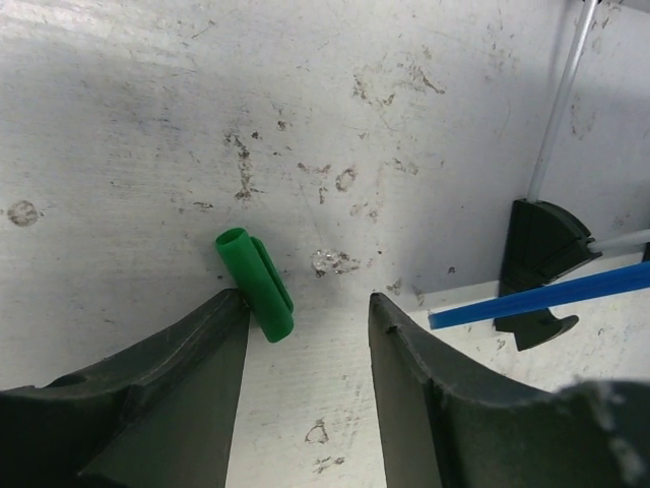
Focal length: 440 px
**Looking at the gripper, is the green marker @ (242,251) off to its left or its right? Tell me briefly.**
Compared with the jaws, the green marker @ (242,251) is off to the left.

